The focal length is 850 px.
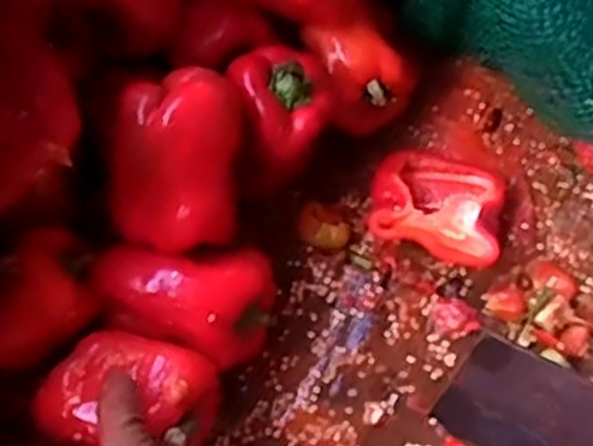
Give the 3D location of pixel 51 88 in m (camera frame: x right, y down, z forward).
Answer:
(-0.148, -0.082, 0.517)

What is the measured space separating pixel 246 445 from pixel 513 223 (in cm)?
24.5

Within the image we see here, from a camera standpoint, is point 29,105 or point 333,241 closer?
point 29,105

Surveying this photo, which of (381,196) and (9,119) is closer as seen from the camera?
(9,119)

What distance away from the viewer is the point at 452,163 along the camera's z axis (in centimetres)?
62.1

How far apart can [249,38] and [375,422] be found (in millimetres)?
276

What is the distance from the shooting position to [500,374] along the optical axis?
450 millimetres

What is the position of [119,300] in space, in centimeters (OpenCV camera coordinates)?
(-11.1, 4.9, 53.4)

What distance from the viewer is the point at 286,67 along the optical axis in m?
0.545

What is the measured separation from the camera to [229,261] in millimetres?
533

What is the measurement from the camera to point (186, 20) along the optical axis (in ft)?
1.932

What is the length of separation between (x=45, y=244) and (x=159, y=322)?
8.9 centimetres

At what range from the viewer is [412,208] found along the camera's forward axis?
0.589 m

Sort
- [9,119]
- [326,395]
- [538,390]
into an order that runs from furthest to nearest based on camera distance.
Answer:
[326,395], [9,119], [538,390]

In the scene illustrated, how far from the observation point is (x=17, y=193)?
19.89 inches

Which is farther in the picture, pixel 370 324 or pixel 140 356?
pixel 370 324

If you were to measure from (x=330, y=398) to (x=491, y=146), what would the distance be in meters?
0.222

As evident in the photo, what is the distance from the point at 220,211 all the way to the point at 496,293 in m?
0.204

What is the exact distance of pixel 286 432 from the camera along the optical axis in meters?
0.564

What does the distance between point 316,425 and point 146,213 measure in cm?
17.9

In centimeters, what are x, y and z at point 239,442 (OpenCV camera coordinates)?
(-3.8, 14.6, 56.5)

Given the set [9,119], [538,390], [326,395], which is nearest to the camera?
[538,390]

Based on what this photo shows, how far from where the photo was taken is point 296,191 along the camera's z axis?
63.2cm
